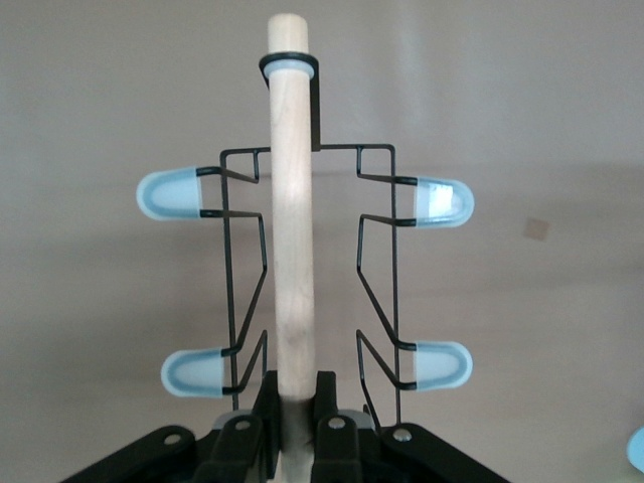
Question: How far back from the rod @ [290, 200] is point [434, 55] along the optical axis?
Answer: Depth difference is 29.5 centimetres.

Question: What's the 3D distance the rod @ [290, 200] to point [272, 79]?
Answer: About 3.9 centimetres.

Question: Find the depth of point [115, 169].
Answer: It's about 41.9 centimetres away.

